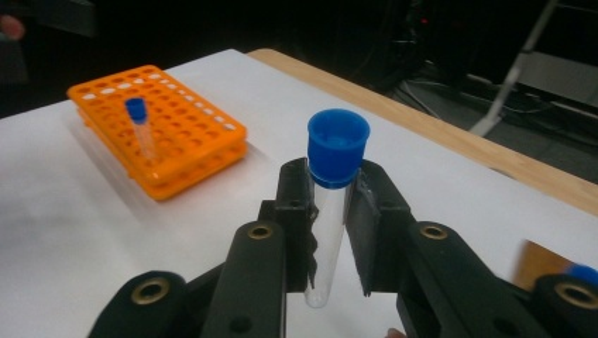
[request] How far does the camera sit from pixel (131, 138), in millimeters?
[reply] Somewhere near 338 mm.
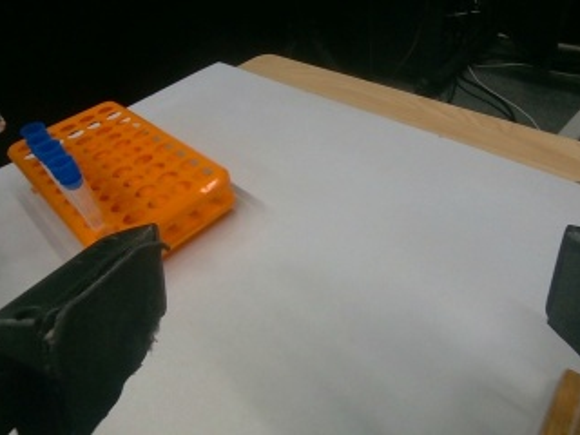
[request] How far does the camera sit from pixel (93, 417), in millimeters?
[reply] Somewhere near 65 mm.
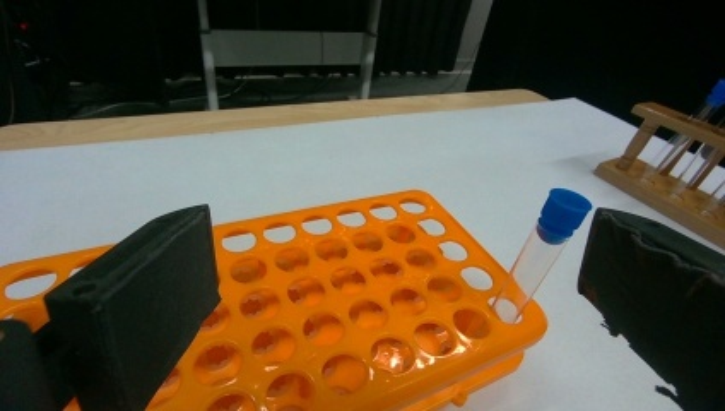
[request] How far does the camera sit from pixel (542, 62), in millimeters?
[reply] Somewhere near 1274 mm.
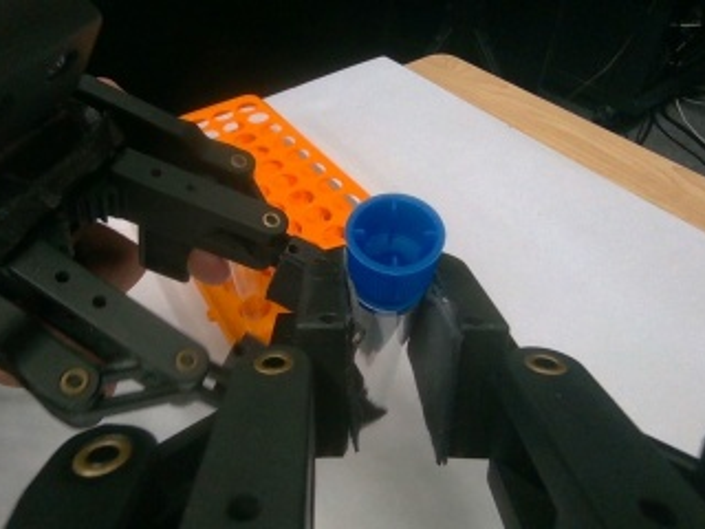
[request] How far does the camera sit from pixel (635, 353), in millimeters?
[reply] Somewhere near 290 mm.
